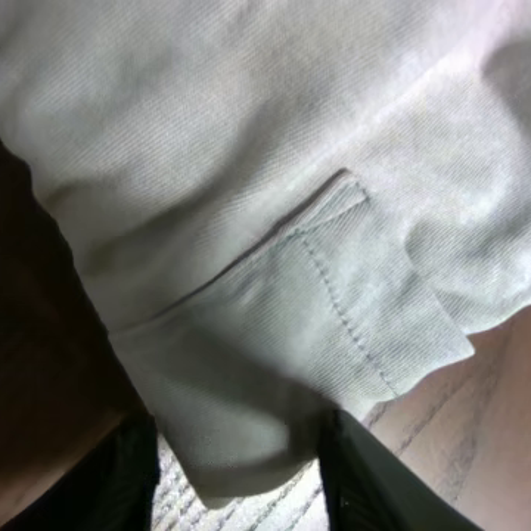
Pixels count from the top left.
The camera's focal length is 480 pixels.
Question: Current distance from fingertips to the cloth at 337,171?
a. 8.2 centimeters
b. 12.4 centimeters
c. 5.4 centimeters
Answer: c. 5.4 centimeters

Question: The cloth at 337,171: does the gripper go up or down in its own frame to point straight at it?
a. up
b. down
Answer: a. up

